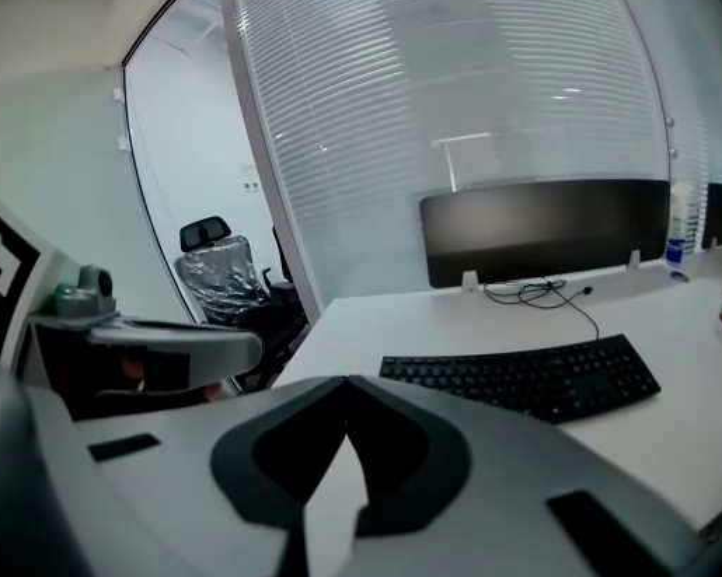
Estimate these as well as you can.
What's the straight distance from the surface at (x=484, y=125) over to the surface at (x=433, y=335)? Use a full sentence.
The 3D distance between the surface at (x=484, y=125) and the surface at (x=433, y=335) comes to 0.501 m.
is the surface at (x=456, y=240) further away than 0.99 m from cam
True or false?
false
Give the 3D distance separating the surface at (x=456, y=240) and the surface at (x=405, y=276). Use a full sentence.
In the real scene, the surface at (x=456, y=240) and the surface at (x=405, y=276) are separated by 0.175 m, point to point.
Can you tell how far the surface at (x=433, y=335) is from the camera? Use a full sentence.
The surface at (x=433, y=335) lies at roughly 0.425 m from the camera.
Looking at this photo, would you say the surface at (x=452, y=112) is nearer to the camera than the surface at (x=206, y=345)? True or false?
false
Depth reading at the surface at (x=484, y=125)? Use a full sentence.
Along the camera's viewing axis, the surface at (x=484, y=125) is 0.385 m out.
Looking at this photo, would you say the surface at (x=363, y=140) is nearer to the camera than the surface at (x=405, y=276)? True or false?
true
